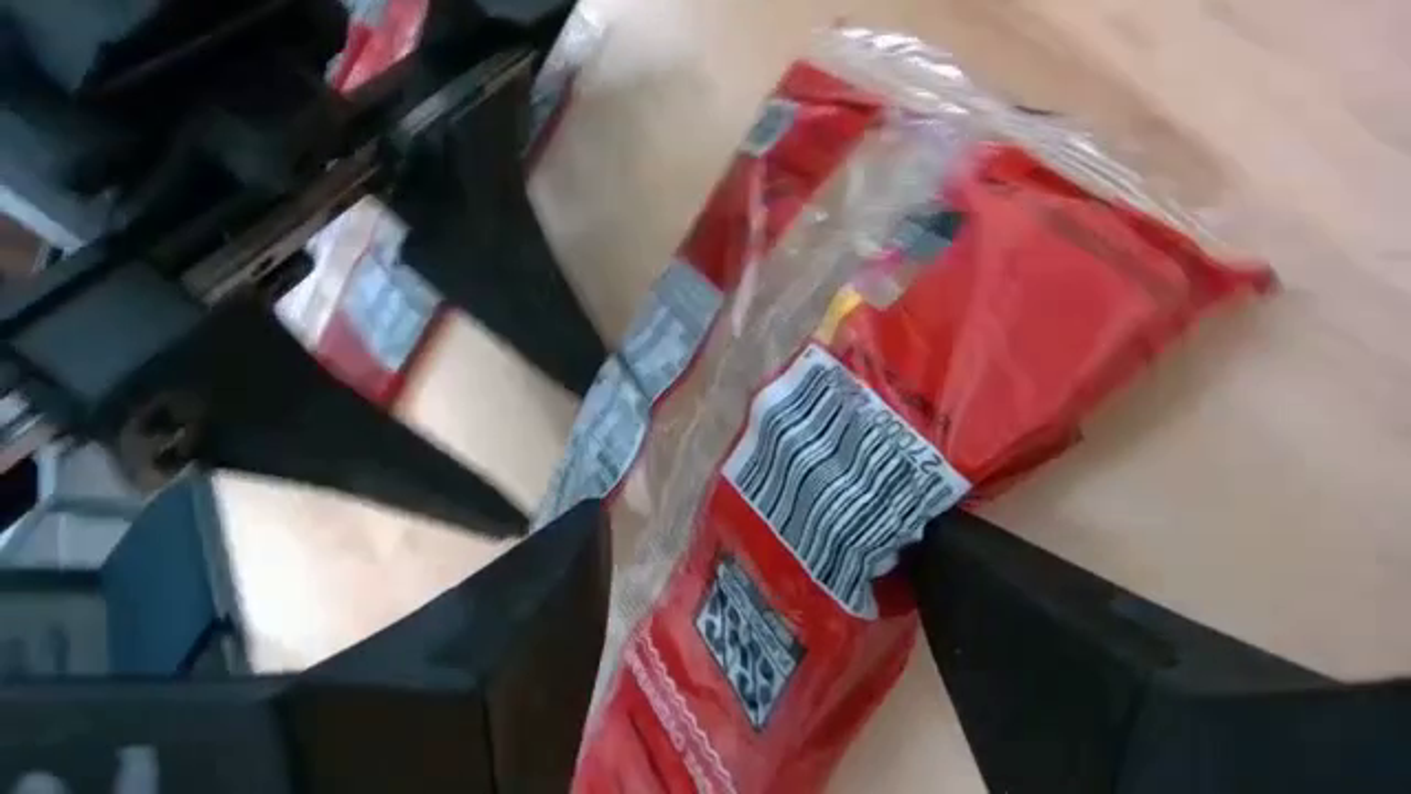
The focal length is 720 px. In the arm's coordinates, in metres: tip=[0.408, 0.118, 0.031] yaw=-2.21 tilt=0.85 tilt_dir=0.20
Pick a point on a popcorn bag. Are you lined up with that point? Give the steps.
Popcorn bag: pixel (938, 276)
Spot straight below the gripper: (768, 522)
Gap right in the image ≈ 0.027 m
Gap up in the image ≈ 0.034 m
Image right, in the arm's axes = (cos(yaw), sin(yaw)) = (cos(-2.21), sin(-2.21)) = (-0.597, -0.803)
Image up, in the arm's axes = (-sin(yaw), cos(yaw)) = (0.803, -0.597)
Move = gap right · image right + gap up · image up = 0.027 · (-0.597, -0.803) + 0.034 · (0.803, -0.597) = (0.011, -0.042) m
Goal = tip + move = (0.408, 0.118) + (0.011, -0.042) = (0.419, 0.076) m
Length of the move = √(0.011² + (-0.042)²) = 0.043 m
Lined up (within 0.02 m)? 0.043 ≥ 0.02, so no
